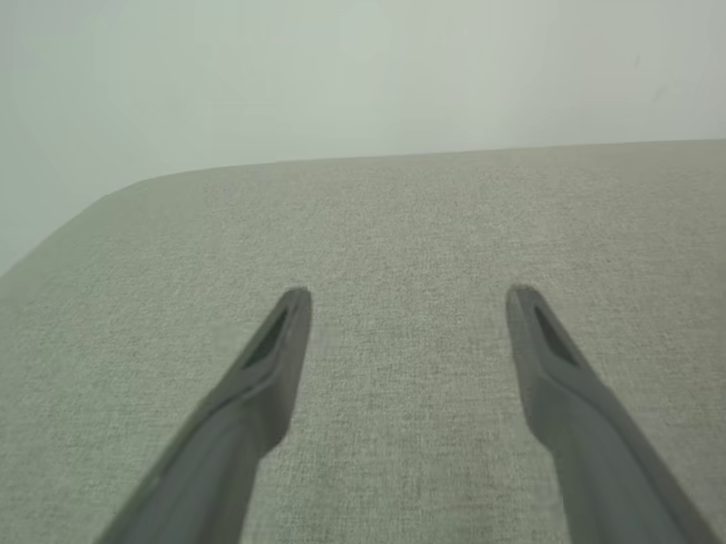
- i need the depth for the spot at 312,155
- 64.9 cm
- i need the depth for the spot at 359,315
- 25.5 cm
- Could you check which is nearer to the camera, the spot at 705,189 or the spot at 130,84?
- the spot at 705,189
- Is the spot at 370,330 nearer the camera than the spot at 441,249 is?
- yes
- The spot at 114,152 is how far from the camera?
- 67.6 cm
